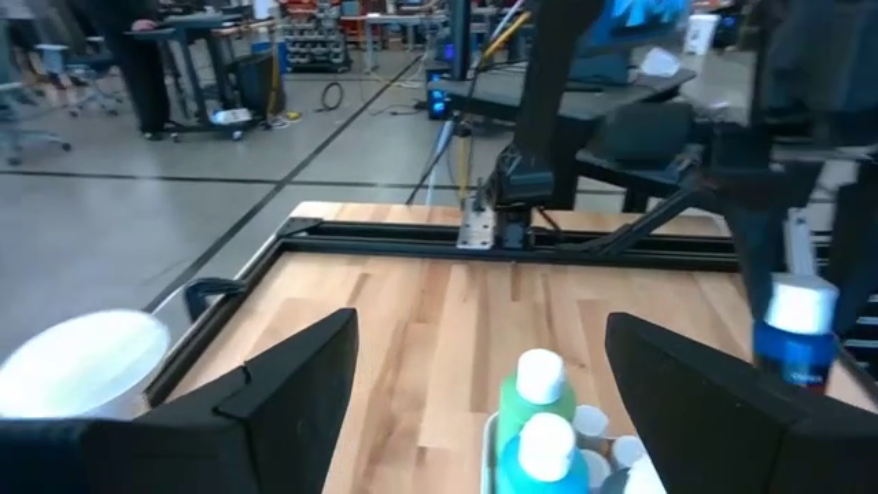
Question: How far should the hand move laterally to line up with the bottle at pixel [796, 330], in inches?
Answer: 6.0 inches right

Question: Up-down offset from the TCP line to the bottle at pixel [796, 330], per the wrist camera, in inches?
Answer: 1.9 inches down

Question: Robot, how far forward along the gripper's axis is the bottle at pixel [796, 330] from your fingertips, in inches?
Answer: 3.2 inches

